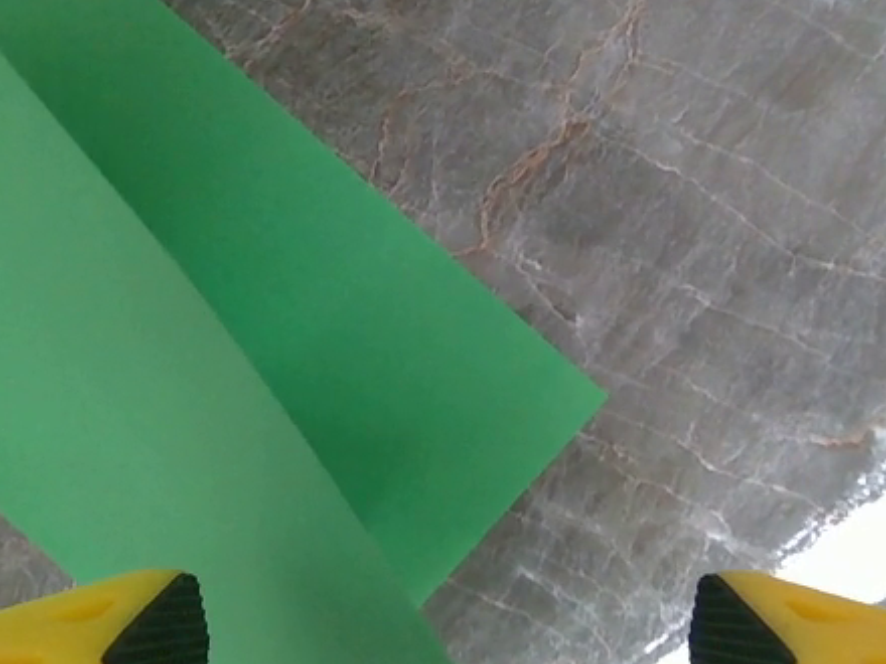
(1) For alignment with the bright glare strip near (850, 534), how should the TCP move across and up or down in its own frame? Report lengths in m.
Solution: 0.074m right, 0.028m down
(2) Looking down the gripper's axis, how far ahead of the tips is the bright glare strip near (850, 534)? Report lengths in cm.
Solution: 4.5cm
